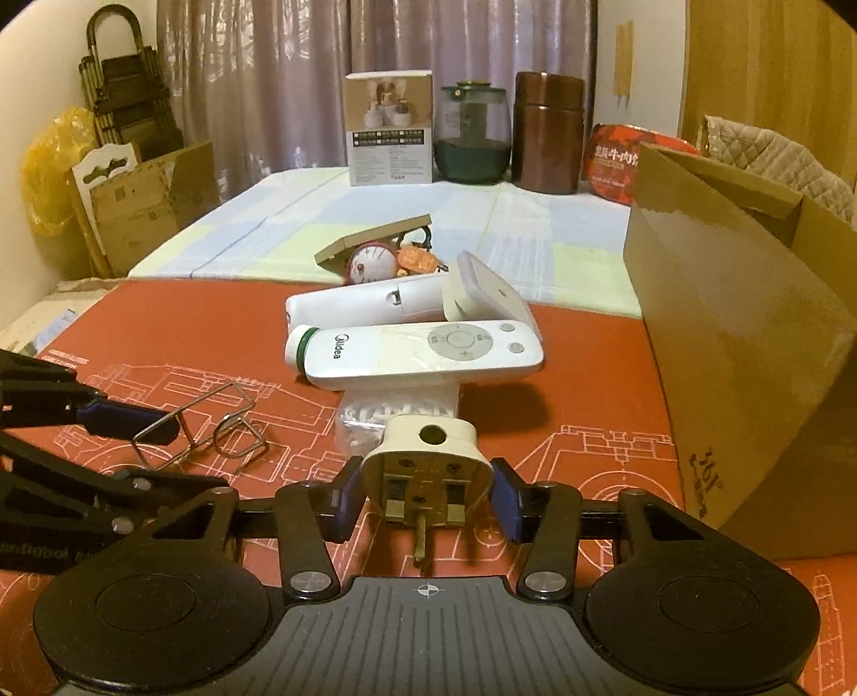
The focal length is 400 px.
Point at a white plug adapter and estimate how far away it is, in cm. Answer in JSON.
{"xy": [426, 466], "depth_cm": 12.1}
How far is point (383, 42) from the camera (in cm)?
107.7
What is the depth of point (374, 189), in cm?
56.4
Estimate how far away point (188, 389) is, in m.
0.24
